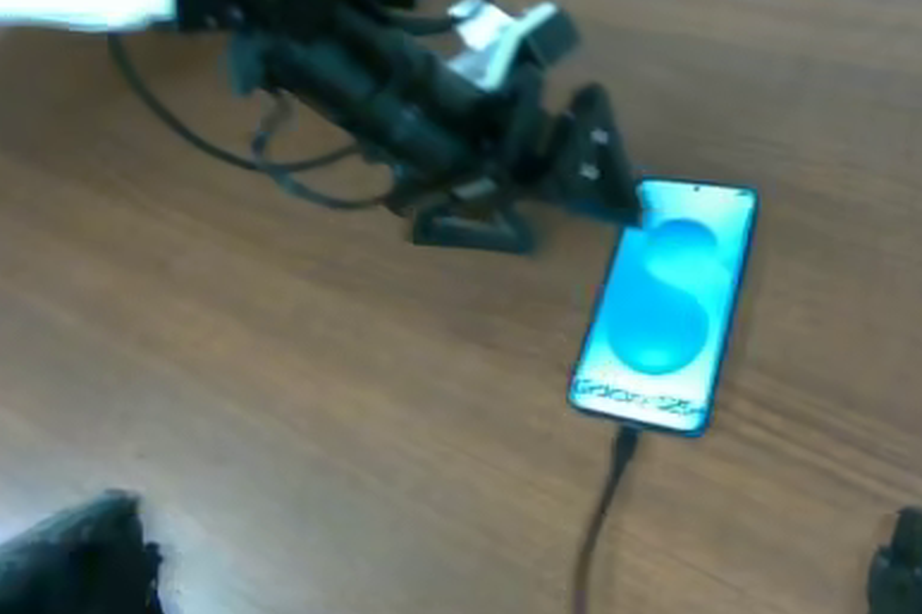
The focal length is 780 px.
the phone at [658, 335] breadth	7.5 centimetres
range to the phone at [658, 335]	43.4 centimetres
